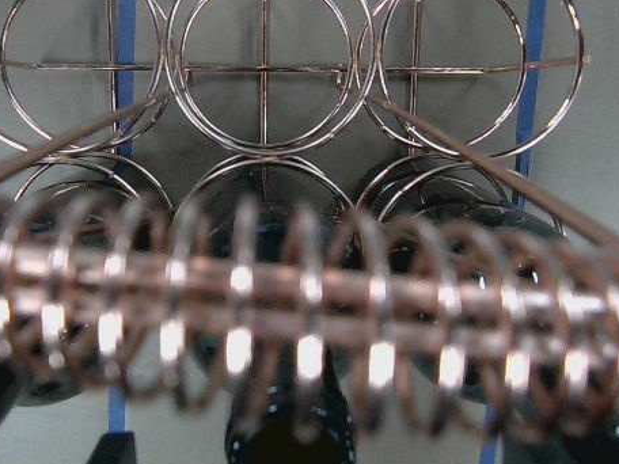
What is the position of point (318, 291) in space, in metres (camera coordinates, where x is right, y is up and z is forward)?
(0.001, -0.005, 0.057)

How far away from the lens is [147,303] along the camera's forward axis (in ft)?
0.180

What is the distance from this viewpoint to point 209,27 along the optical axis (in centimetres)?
35.1

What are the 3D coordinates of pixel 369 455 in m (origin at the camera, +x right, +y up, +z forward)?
(0.038, -0.141, 0.406)

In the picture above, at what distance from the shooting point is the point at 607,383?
0.253 feet

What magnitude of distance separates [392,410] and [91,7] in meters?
0.302

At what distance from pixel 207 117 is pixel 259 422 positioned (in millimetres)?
258

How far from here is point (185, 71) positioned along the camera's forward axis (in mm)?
351

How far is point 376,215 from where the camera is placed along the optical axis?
13.29 inches

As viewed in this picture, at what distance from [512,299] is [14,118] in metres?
0.351

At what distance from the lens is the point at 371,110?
360 millimetres

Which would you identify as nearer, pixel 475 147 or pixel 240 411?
pixel 240 411

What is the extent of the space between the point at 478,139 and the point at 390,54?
70 mm

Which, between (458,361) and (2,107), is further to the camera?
(2,107)

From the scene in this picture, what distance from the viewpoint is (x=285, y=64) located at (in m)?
0.359

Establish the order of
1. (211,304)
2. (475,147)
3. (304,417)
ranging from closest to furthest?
(211,304) → (304,417) → (475,147)

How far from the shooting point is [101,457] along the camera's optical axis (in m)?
0.131

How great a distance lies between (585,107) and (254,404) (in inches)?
12.70

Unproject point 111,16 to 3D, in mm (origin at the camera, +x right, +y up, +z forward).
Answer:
(-111, 121, 344)

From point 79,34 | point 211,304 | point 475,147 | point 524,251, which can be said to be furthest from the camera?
point 475,147

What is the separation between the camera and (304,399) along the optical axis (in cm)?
12.7

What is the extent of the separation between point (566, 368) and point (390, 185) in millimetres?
254
